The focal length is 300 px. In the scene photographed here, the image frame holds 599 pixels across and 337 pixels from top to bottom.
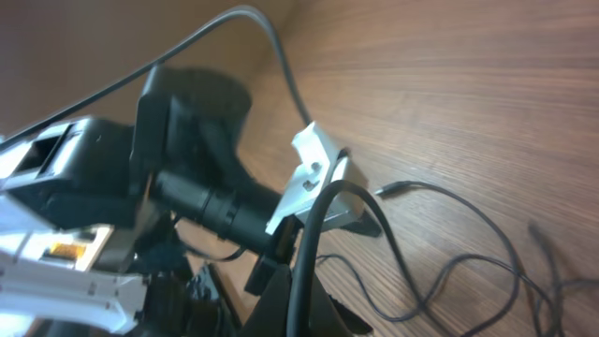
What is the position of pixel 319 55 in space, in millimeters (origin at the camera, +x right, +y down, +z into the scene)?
(54, -261, 705)

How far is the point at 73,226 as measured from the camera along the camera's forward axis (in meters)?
0.219

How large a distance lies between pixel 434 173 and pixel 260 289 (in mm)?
259

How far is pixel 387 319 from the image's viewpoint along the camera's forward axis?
33.4cm

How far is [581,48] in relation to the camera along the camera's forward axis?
1.034ft

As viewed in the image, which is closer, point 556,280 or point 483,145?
point 556,280

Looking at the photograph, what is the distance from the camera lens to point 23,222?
8.44 inches

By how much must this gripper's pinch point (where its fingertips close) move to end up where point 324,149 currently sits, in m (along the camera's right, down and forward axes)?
(0.019, -0.047, 0.106)

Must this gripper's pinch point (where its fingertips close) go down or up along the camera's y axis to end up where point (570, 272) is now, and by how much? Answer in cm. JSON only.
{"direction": "down", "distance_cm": 5.1}

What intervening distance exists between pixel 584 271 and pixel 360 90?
391 millimetres

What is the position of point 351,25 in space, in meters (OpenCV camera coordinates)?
(0.121, -0.313, 0.665)

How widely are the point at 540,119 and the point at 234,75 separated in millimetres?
805

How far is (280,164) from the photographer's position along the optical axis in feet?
2.038

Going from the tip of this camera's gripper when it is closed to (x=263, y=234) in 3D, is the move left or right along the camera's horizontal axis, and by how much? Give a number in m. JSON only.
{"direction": "left", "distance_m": 0.025}

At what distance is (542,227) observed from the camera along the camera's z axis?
0.895 ft

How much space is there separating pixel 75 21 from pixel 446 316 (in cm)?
95.5

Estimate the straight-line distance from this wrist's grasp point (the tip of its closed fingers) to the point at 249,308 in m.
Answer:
0.457

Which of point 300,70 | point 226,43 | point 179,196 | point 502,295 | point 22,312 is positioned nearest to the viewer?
point 179,196

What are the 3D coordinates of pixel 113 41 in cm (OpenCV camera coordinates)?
(-47.2, -32.6, 77.7)

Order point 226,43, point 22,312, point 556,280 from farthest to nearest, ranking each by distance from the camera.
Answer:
point 226,43, point 22,312, point 556,280

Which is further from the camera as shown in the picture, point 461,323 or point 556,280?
point 461,323

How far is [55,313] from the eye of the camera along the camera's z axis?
1.134 feet

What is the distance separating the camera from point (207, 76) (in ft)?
0.675

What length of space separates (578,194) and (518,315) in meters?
0.118

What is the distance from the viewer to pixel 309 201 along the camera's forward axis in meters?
0.189

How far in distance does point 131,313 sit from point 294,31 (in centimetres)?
78.6

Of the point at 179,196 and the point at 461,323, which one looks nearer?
the point at 179,196
